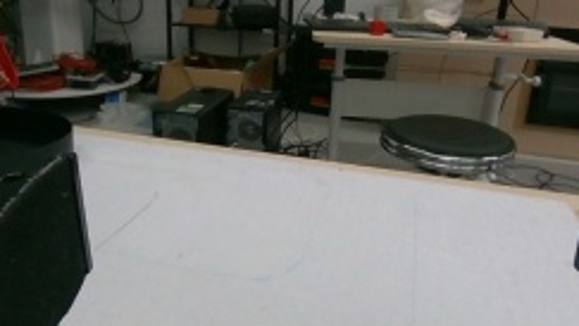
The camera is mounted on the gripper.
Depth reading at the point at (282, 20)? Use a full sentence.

The range from the camera to the point at (282, 20) is 3.16 m.

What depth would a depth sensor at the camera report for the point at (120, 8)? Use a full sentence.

Along the camera's viewing axis, the point at (120, 8) is 3.42 m out.

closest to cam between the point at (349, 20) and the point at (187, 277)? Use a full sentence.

Looking at the point at (349, 20) and the point at (187, 277), the camera sits closer to the point at (187, 277).

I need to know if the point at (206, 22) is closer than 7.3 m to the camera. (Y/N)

Y

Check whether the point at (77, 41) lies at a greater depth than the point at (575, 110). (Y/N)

Y

